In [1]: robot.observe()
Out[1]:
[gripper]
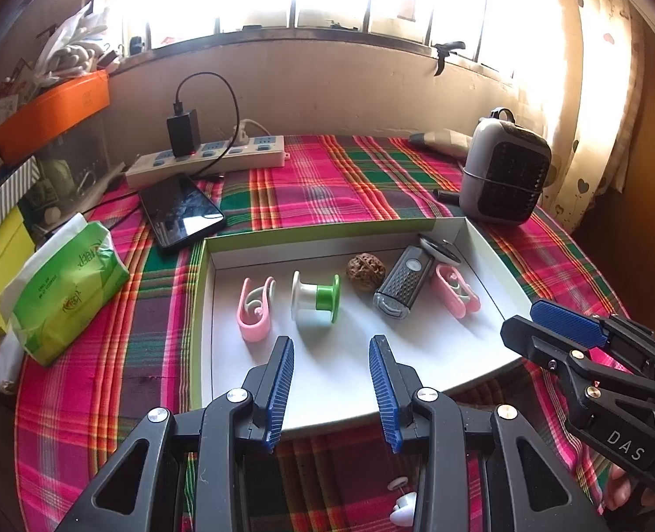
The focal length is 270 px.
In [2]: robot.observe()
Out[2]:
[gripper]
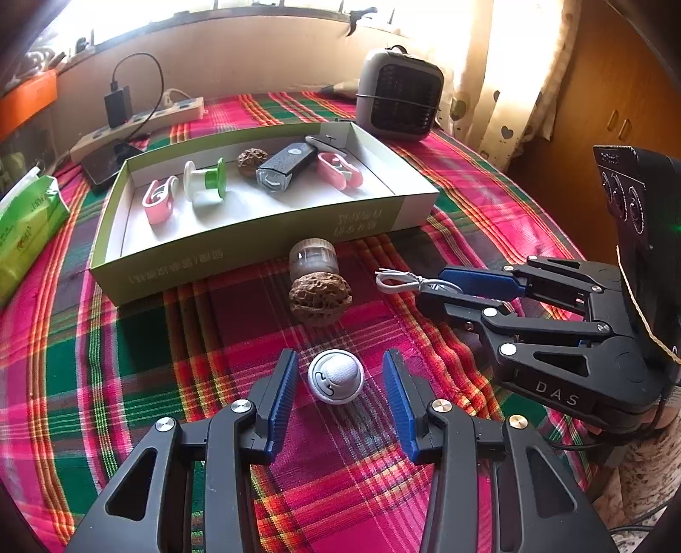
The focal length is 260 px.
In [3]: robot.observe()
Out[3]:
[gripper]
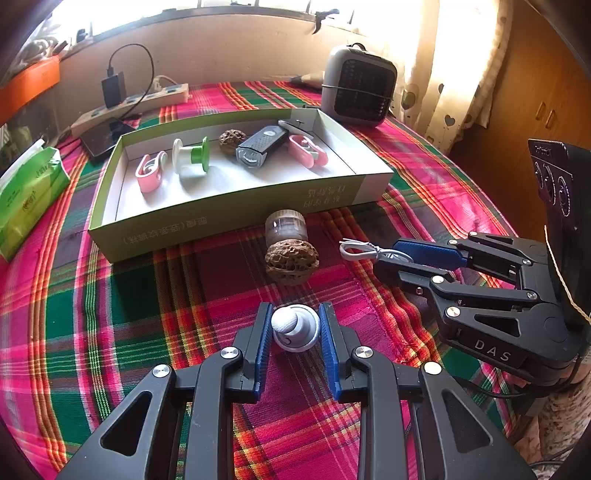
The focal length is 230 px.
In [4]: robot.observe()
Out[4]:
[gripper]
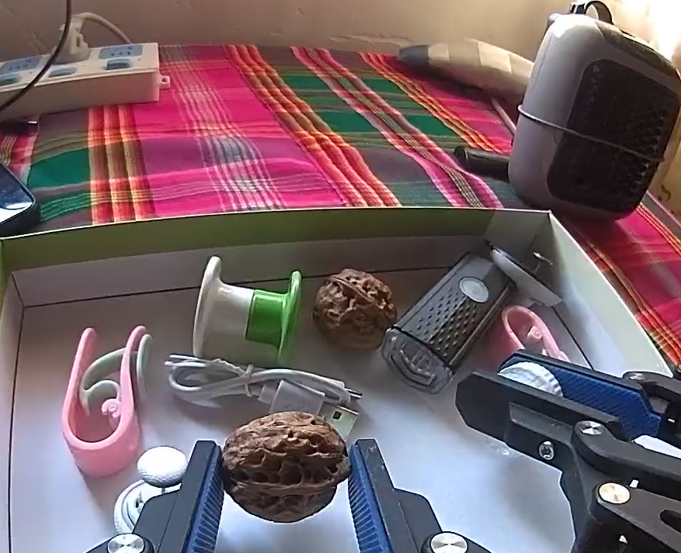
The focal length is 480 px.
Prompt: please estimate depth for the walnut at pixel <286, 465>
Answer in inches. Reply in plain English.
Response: From the viewpoint of this photo, the walnut at pixel <286, 465> is 4.0 inches away.

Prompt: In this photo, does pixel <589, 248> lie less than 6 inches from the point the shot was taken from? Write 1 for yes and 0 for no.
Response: 0

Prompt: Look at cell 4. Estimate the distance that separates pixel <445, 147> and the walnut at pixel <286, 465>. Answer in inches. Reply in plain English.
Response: The straight-line distance between pixel <445, 147> and the walnut at pixel <286, 465> is 11.5 inches.

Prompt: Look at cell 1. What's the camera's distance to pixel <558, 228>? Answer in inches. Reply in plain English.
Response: The distance from the camera to pixel <558, 228> comes out to 13.2 inches.

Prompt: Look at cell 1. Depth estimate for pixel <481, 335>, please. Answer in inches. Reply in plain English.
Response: Seen from the camera, pixel <481, 335> lies at a depth of 7.4 inches.

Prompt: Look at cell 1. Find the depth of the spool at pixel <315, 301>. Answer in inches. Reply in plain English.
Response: From where the picture was taken, the spool at pixel <315, 301> is about 7.0 inches away.

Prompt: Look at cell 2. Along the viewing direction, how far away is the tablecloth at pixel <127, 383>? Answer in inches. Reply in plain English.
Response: From the lens, the tablecloth at pixel <127, 383> is about 3.9 inches away.

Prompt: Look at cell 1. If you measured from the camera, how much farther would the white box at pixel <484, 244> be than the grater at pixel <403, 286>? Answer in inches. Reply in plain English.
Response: Relative to the camera, the white box at pixel <484, 244> is deeper than the grater at pixel <403, 286> by 1.2 inches.

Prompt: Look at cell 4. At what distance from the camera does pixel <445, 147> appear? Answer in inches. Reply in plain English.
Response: The distance from the camera to pixel <445, 147> comes out to 13.5 inches.

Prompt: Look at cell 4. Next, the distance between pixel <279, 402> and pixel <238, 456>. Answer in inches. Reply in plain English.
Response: The 3D distance between pixel <279, 402> and pixel <238, 456> comes to 1.5 inches.

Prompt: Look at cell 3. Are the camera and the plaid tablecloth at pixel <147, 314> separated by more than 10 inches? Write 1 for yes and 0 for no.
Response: 0

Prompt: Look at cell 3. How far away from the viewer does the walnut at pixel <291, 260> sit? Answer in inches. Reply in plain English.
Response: The distance between the lens and the walnut at pixel <291, 260> is 4.9 inches.

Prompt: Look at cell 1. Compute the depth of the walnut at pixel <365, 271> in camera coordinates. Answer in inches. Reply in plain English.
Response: The distance from the camera to the walnut at pixel <365, 271> is 7.9 inches.

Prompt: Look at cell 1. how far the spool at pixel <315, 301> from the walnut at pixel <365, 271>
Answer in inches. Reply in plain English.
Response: A straight line from the spool at pixel <315, 301> to the walnut at pixel <365, 271> would be 1.8 inches long.

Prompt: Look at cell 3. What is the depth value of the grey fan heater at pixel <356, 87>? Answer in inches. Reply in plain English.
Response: The distance from the camera to the grey fan heater at pixel <356, 87> is 10.5 inches.

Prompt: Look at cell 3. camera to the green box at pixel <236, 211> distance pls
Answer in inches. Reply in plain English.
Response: The green box at pixel <236, 211> appears at a camera distance of 5.6 inches.

